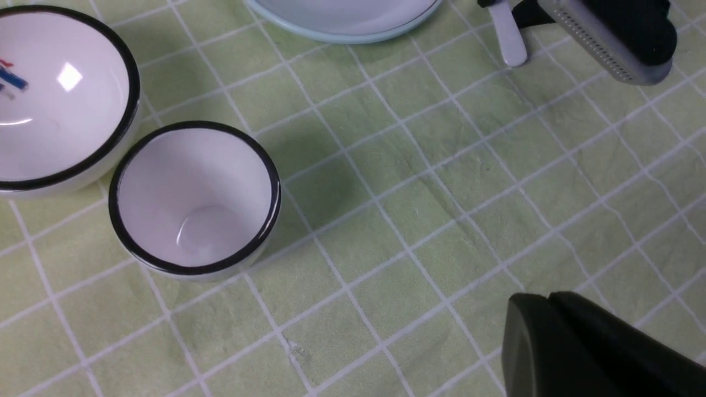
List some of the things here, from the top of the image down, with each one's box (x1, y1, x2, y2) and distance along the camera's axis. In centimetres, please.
light blue plate: [245, 0, 443, 45], 35.6 cm
white bowl with black rim: [0, 6, 141, 198], 30.8 cm
white bowl with black rim: [109, 121, 281, 282], 29.5 cm

